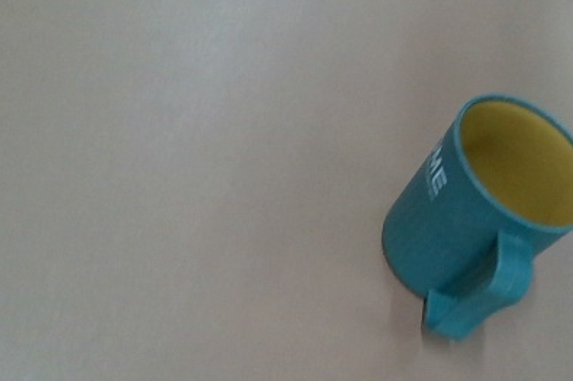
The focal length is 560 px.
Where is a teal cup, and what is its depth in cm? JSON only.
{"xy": [456, 261], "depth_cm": 27.3}
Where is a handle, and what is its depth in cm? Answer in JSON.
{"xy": [496, 283], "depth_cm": 24.1}
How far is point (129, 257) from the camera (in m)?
0.265
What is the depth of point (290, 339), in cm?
27.2
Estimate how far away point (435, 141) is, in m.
0.390
